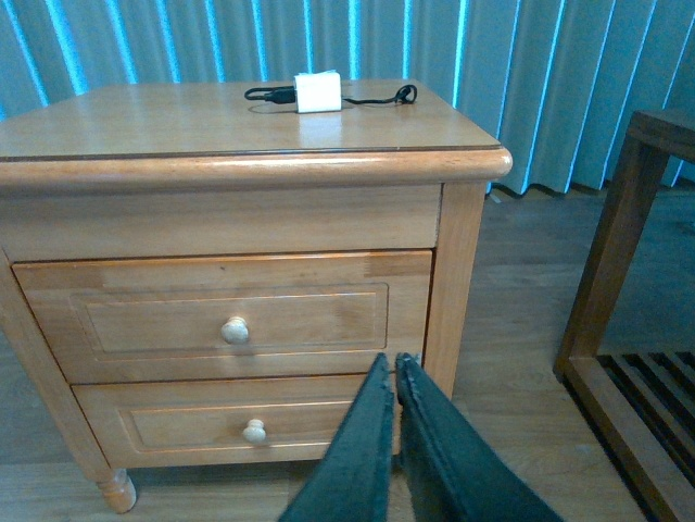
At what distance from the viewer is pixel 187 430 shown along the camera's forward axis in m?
0.497

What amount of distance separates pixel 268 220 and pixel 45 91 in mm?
1255

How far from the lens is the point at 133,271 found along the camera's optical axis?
1.252ft

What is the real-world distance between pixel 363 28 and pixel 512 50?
1.707ft

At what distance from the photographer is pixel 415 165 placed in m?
0.335

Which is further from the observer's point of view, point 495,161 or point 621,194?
point 621,194

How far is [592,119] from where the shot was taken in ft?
5.258

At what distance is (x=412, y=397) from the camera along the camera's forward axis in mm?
81

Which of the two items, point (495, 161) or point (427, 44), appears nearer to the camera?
point (495, 161)

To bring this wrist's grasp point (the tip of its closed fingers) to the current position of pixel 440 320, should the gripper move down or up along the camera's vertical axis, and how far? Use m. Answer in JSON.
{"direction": "down", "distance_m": 0.031}

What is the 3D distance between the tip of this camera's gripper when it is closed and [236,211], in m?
0.286

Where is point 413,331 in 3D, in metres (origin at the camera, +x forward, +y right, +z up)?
(0.434, 0.065, -0.065)

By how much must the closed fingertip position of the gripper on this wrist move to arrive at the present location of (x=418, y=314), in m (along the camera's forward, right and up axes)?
(0.323, 0.061, -0.025)

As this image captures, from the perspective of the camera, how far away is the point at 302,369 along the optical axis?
45.5cm

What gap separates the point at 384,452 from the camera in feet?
0.239

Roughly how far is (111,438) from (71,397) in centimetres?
7.6

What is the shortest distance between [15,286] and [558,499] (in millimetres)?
704

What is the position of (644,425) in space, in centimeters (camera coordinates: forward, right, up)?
(64.2, 44.4, -23.9)

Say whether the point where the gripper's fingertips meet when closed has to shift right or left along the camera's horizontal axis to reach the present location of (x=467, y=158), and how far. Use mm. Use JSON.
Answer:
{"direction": "right", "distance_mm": 85}

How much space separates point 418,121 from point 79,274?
0.343 m

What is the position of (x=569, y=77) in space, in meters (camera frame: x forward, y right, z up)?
(1.502, 0.776, 0.661)

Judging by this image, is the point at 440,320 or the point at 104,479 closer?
the point at 440,320

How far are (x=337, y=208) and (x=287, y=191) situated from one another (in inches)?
1.70

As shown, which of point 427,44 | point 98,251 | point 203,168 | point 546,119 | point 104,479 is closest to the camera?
point 203,168

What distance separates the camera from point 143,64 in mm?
1245

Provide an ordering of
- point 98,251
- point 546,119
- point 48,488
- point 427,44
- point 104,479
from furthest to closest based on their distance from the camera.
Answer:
point 546,119 → point 427,44 → point 48,488 → point 104,479 → point 98,251

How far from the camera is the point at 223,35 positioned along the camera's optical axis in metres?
1.263
